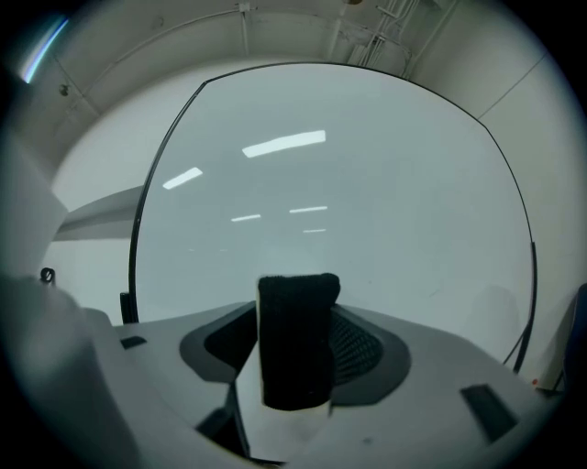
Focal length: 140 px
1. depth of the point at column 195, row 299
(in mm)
126mm
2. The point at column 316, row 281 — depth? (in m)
0.098m
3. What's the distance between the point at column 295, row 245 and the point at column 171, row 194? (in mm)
191mm
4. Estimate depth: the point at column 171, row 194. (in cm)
15.6cm
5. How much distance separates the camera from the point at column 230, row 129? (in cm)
17.4cm
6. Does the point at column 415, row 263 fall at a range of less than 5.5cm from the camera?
no
